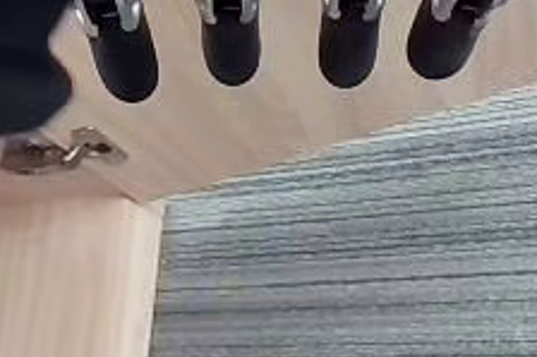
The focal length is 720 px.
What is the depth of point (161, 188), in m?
0.63
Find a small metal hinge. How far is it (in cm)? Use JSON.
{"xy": [27, 154], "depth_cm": 56.4}
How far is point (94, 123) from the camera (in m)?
0.52
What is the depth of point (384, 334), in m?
0.63
